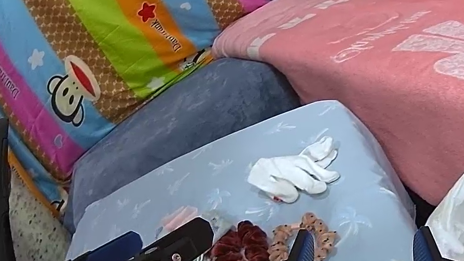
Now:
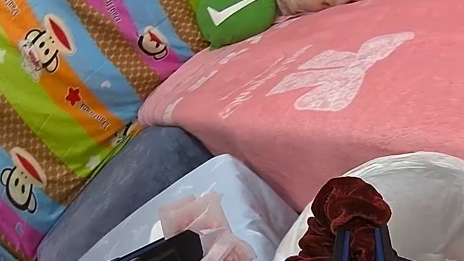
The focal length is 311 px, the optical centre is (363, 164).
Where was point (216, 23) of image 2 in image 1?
out of view
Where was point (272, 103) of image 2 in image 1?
[403, 59]
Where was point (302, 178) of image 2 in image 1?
[419, 143]
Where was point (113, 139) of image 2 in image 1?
[181, 63]
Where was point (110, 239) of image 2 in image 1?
[175, 168]
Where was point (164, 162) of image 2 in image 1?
[243, 96]
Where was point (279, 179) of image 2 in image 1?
[389, 138]
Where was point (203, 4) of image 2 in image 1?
out of view
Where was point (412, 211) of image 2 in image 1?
out of view
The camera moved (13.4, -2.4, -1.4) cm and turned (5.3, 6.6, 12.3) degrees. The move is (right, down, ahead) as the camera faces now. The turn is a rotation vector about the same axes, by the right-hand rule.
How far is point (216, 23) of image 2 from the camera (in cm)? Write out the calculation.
Same point in image 1: out of view, so can't triangulate
Estimated depth ~ 109.7 cm
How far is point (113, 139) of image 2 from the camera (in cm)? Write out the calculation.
Same point in image 1: (181, 63)
Lens distortion: too large to triangulate
Estimated depth ~ 89.0 cm
